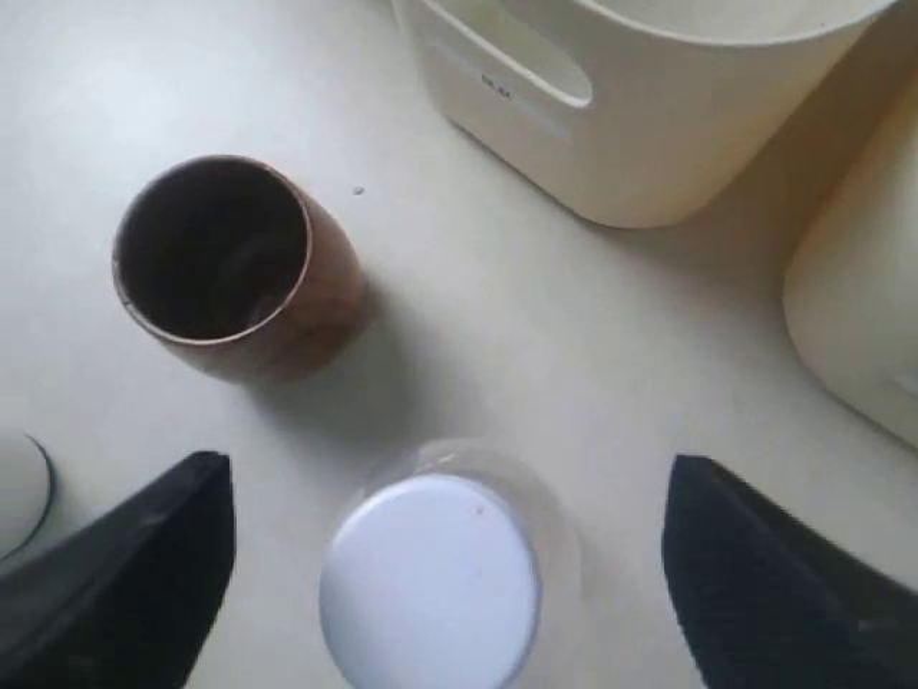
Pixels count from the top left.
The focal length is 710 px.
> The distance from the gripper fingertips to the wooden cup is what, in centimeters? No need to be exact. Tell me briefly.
The fingertips are 19 centimeters from the wooden cup.
